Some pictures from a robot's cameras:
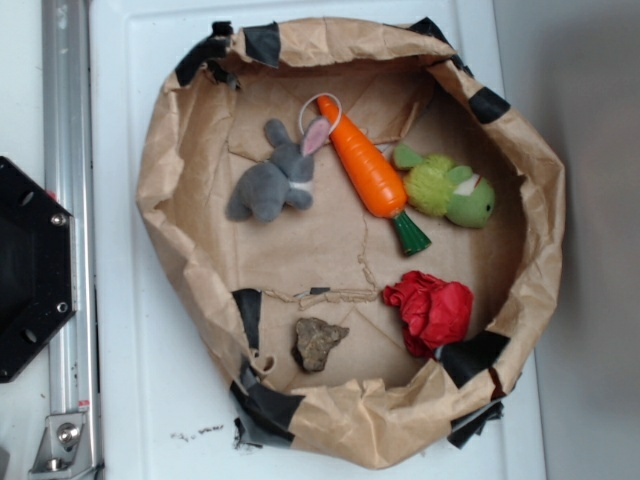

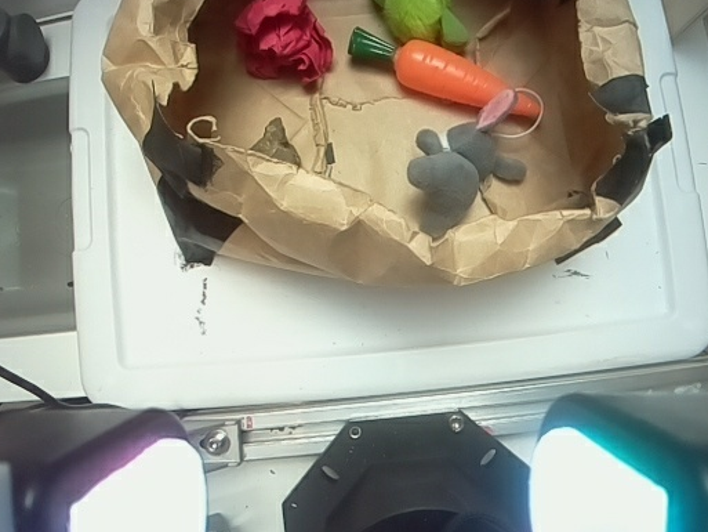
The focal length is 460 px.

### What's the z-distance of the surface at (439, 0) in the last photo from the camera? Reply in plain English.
From the lens, the surface at (439, 0) in the last photo is about 27.4 centimeters away.

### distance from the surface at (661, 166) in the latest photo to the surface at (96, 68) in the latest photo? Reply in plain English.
The distance of the surface at (661, 166) in the latest photo from the surface at (96, 68) in the latest photo is about 38.9 centimeters.

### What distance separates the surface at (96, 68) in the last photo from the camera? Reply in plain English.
The distance from the camera to the surface at (96, 68) in the last photo is 30.0 centimeters.

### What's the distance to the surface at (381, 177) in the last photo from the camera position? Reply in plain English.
The distance from the camera to the surface at (381, 177) in the last photo is 28.0 centimeters.

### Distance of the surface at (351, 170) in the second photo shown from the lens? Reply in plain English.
The surface at (351, 170) in the second photo shown has a depth from the camera of 28.0 centimeters.

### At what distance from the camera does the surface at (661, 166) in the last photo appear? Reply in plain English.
Judging by eye, the surface at (661, 166) in the last photo is 29.8 centimeters from the camera.

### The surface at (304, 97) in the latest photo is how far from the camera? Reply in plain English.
Looking through the camera, the surface at (304, 97) in the latest photo is about 28.8 centimeters away.

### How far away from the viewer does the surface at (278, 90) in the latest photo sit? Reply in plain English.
The surface at (278, 90) in the latest photo is at a depth of 28.8 centimeters.

